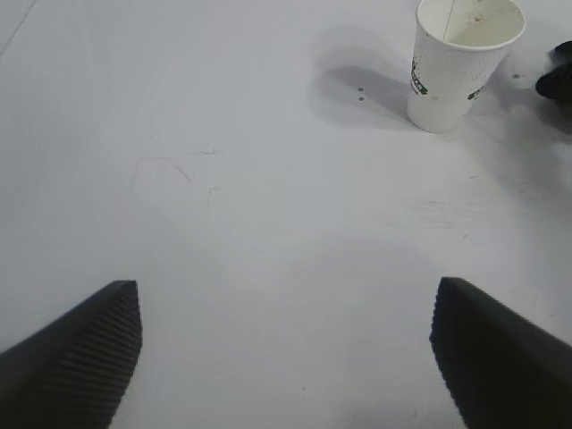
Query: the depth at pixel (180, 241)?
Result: Seen from the camera, pixel (180, 241) lies at a depth of 0.398 m.
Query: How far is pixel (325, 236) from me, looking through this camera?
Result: As far as I can tell, pixel (325, 236) is 0.394 m from the camera.
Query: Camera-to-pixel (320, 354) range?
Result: Looking through the camera, pixel (320, 354) is about 0.340 m away.
